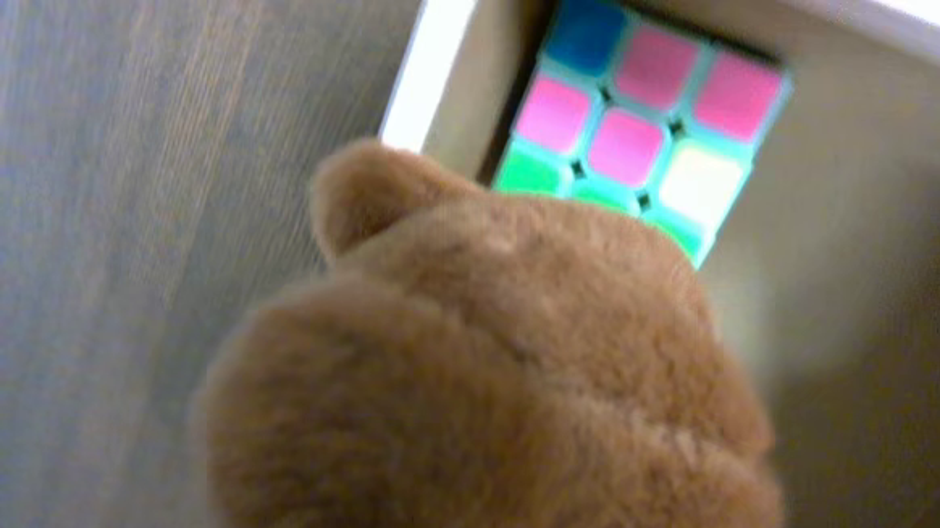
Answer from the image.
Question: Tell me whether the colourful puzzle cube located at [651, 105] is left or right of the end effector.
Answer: Compared with the jaws, the colourful puzzle cube located at [651, 105] is off to the right.

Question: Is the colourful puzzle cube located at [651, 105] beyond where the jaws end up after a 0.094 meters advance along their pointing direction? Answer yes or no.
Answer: no

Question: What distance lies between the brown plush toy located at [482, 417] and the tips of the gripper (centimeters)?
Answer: The brown plush toy located at [482, 417] is located 3.3 centimeters from the end effector's fingertips.

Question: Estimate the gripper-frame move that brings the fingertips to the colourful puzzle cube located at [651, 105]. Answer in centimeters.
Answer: The TCP reaches the colourful puzzle cube located at [651, 105] after a tool-frame translation of 3.4 centimeters right, 5.9 centimeters up and 6.2 centimeters forward.

